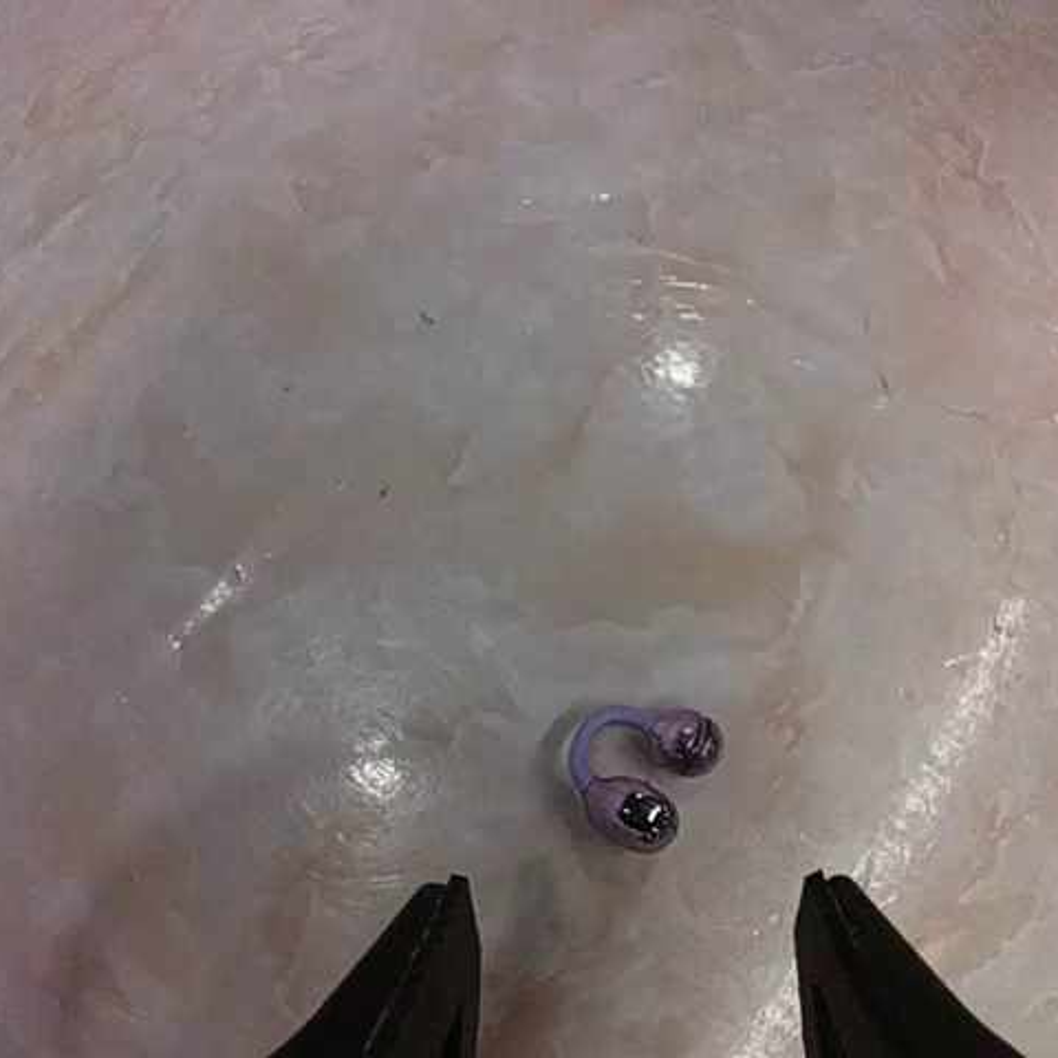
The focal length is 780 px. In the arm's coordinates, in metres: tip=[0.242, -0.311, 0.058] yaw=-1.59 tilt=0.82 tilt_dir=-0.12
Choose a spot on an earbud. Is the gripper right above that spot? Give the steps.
Earbud: at (627, 805)
Where the gripper would land: (609, 883)
Gap right in the image ~ 0.003 m
Gap up in the image ~ 0.016 m
Image right, in the arm's axes = (cos(yaw), sin(yaw)) = (cos(-1.59), sin(-1.59)) = (-0.019, -1.000)
Image up, in the arm's axes = (-sin(yaw), cos(yaw)) = (1.000, -0.019)
Move = gap right * image right + gap up * image up = 0.003 * (-0.019, -1.000) + 0.016 * (1.000, -0.019) = (0.016, -0.003) m
New position = tip + move = (0.242, -0.311) + (0.016, -0.003) = (0.258, -0.314) m
Length of the move = sqrt(0.016**2 + (-0.003)**2) = 0.016 m
Lined up (within 0.02 m)? 0.016 < 0.02, so yes
